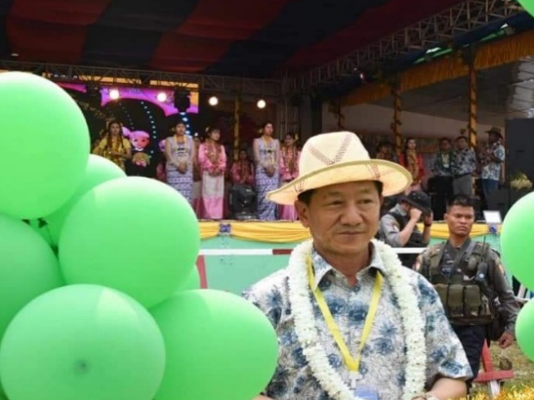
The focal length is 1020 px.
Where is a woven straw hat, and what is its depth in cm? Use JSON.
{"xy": [339, 168], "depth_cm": 235.2}
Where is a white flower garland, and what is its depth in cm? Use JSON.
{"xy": [319, 351], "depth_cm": 226.7}
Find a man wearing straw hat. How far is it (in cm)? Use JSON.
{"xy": [351, 342], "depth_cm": 233.1}
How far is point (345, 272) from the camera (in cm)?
240.4
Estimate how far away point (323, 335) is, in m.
2.306
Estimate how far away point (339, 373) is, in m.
2.283
